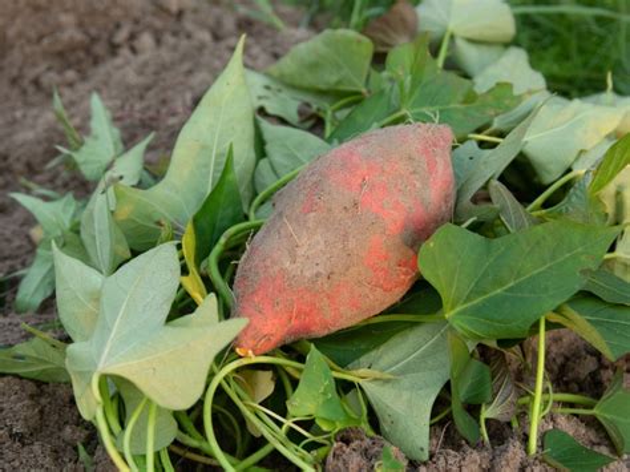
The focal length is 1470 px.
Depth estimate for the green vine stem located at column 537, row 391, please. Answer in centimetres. The green vine stem located at column 537, row 391 appears at a camera distance of 76.2 centimetres.
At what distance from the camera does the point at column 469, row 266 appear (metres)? The camera is separated from the point at column 469, row 266 by 0.736 metres.
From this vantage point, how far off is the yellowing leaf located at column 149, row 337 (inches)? The depth of the yellowing leaf located at column 149, row 337 is 27.6 inches.
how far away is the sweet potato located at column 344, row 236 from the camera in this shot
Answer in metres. The sweet potato located at column 344, row 236 is at a depth of 0.752 metres.
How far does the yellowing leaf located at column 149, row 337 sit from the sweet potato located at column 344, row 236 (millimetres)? The Euclidean distance from the sweet potato located at column 344, row 236 to the yellowing leaf located at column 149, row 337 measures 117 millimetres.
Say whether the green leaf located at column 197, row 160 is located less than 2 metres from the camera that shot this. Yep
